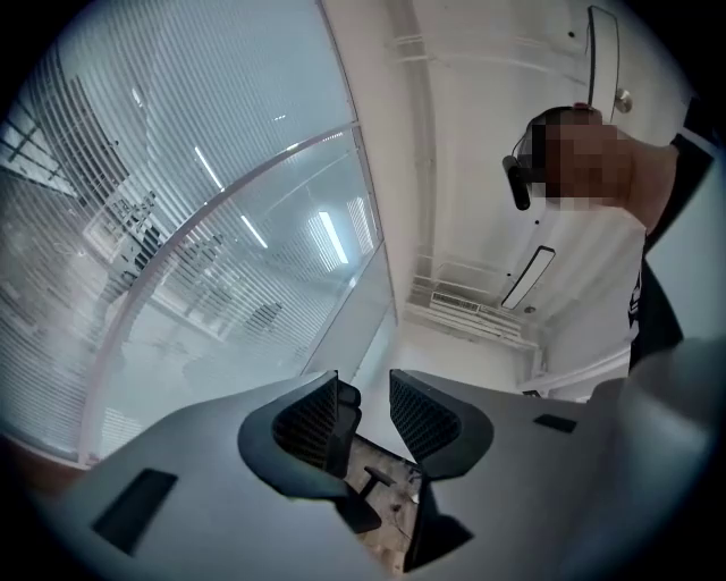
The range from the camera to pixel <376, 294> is 66.5 inches.
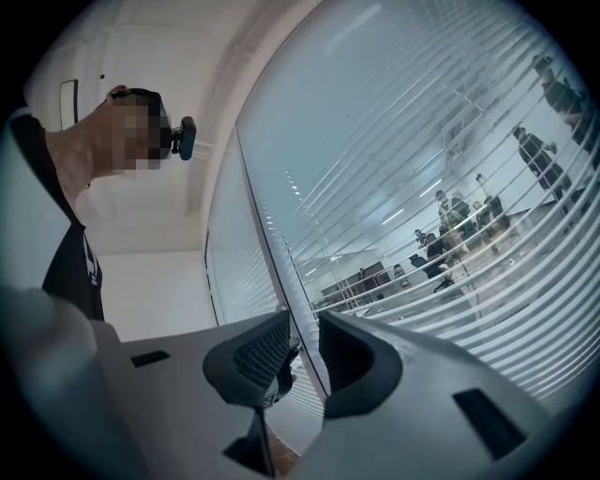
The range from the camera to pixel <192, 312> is 52.5 inches.
